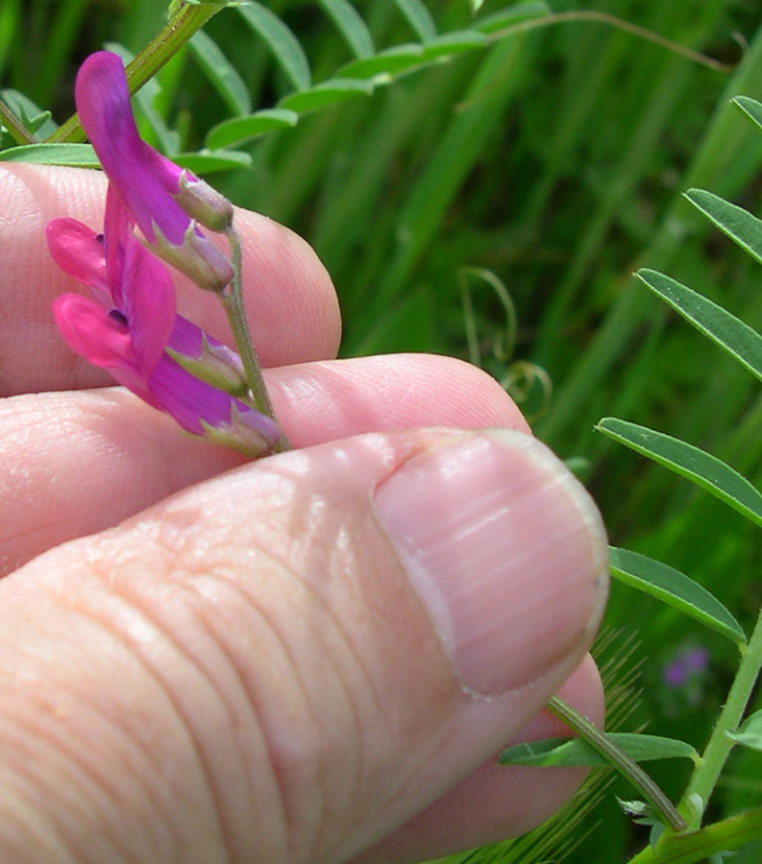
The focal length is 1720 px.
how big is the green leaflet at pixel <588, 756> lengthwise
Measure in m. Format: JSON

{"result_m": 0.015}

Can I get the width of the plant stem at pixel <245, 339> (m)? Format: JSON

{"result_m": 0.001}

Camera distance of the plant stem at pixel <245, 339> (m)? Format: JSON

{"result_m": 0.123}

